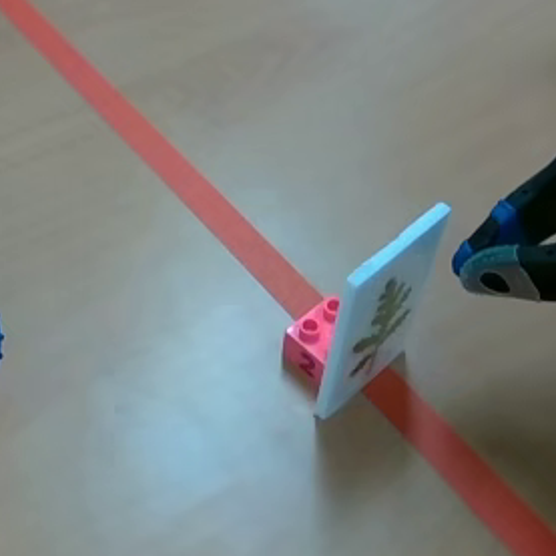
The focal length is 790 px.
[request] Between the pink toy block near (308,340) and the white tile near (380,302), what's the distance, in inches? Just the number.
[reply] 2.4
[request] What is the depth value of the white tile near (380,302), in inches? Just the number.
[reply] 11.5
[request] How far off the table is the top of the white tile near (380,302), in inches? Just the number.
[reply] 3.5
